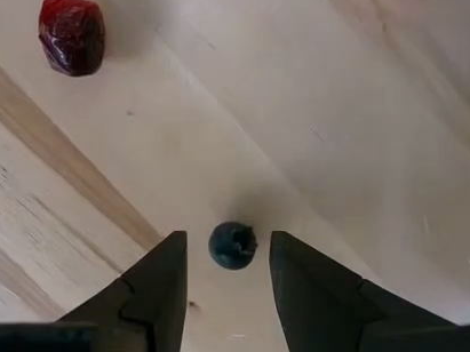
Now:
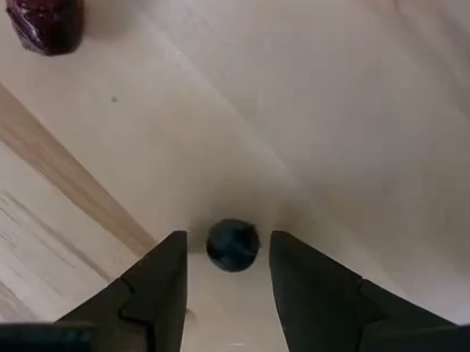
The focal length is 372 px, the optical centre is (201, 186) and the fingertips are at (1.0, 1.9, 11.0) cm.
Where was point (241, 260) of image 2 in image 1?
[240, 258]
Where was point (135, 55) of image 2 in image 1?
[150, 74]
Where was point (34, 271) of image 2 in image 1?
[56, 264]
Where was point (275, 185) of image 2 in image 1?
[271, 189]
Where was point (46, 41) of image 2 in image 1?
[72, 64]
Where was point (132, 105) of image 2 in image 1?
[145, 118]
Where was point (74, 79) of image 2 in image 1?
[95, 95]
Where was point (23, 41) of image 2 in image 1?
[52, 64]
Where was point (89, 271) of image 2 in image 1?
[104, 265]
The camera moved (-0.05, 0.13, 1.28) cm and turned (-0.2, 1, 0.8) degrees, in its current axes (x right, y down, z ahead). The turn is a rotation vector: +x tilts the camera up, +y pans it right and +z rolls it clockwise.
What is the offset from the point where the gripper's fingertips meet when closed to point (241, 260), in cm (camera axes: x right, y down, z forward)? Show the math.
Same point in image 1: (240, 258)
Lens distortion: small
Without the rotation = (240, 258) rotated by (0.2, -1, -0.8) degrees = (234, 256)
Shift in x = 234 − 241 = -7 px, too small to triangulate
Depth ≈ 10.7 cm
Right of the camera = (x − centre x) × depth ÷ focal length = (241 − 201) × 10.7 ÷ 372 = 1.2 cm
Down from the camera = (y − centre y) × depth ÷ focal length = (260 − 186) × 10.7 ÷ 372 = 2.1 cm
From the fingertips = (right, down, depth) − fingertips = (1.2, 2.1, 10.7) − (1.0, 1.9, 11.0) = (0.2, 0.2, -0.3) cm
Between the fingers? yes
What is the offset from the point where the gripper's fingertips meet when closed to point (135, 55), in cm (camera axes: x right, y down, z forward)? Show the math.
Same point in image 1: (150, 74)
Lens distortion: small
Without the rotation = (150, 74) rotated by (0.2, -1, -0.8) degrees = (142, 73)
Shift in y = 73 − 55 = 18 px
Pixels from centre = 73 − 186 = -113 px
Depth = (focal length × move down − pixels from centre × move ahead) ÷ shift = (372 × 0.13 − (-113) × 1.28) ÷ 18 = (48.36 − (-144.64)) ÷ 18 = 193 ÷ 18 = 10.7 cm
Right of the camera = (x − centre x) × depth ÷ focal length = (135 − 201) × 10.7 ÷ 372 = -1.9 cm
Down from the camera = (y − centre y) × depth ÷ focal length = (55 − 186) × 10.7 ÷ 372 = -3.8 cm
From the fingertips = (right, down, depth) − fingertips = (-1.9, -3.8, 10.7) − (1.0, 1.9, 11.0) = (-2.9, -5.7, -0.3) cm
Between the fingers? no
